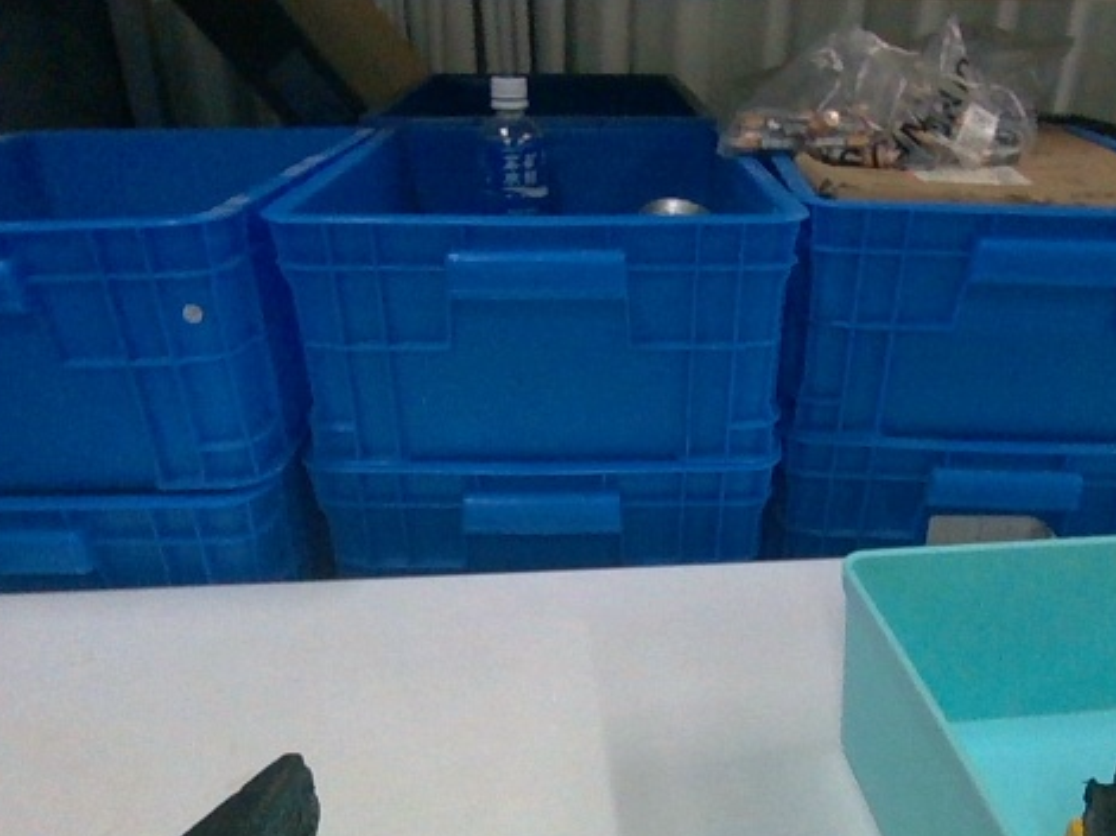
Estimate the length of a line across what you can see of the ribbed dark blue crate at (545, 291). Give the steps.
True size ≈ 28.9 cm
Edges: (296, 294), (783, 290)
Size in the image = sqrt((783 - 296)^2 + (294 - 290)^2) = 487 px
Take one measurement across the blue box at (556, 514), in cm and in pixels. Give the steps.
True size ≈ 29.0 cm
Edges: (329, 517), (761, 513)
Size in the image = sqrt((761 - 329)^2 + (517 - 513)^2) = 432 px
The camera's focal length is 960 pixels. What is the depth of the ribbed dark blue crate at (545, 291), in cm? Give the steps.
Distance from the camera = focal length * true size / size in the image = 960 * 28.9 / 487 = 57.0 cm
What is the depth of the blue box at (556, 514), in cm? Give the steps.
Distance from the camera = focal length * true size / size in the image = 960 * 29.0 / 432 = 64.4 cm
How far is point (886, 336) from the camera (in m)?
0.63
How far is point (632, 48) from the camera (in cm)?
192.0
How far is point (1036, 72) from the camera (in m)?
0.88
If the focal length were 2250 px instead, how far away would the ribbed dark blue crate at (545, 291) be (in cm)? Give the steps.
Distance from the camera = focal length * true size / size in the image = 2250 * 28.9 / 487 = 133.5 cm
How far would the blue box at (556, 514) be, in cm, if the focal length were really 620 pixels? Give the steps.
Distance from the camera = focal length * true size / size in the image = 620 * 29.0 / 432 = 41.6 cm
